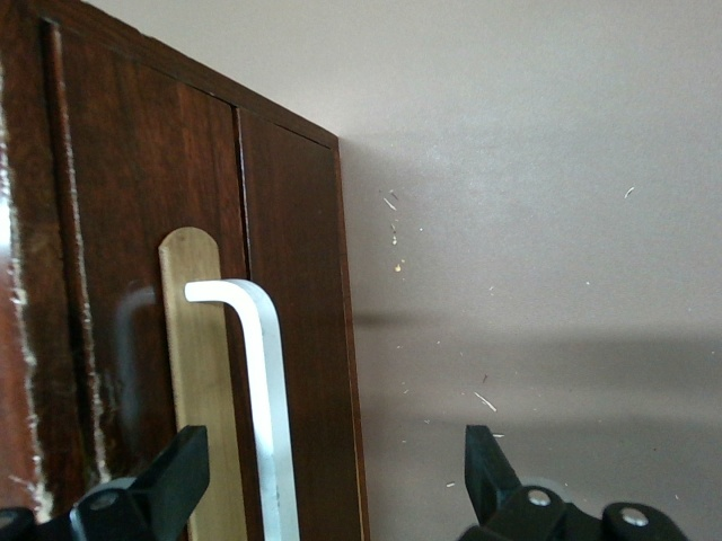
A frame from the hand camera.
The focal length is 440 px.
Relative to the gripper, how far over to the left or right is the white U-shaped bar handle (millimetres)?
left 28 mm
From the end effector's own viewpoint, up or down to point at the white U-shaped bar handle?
up
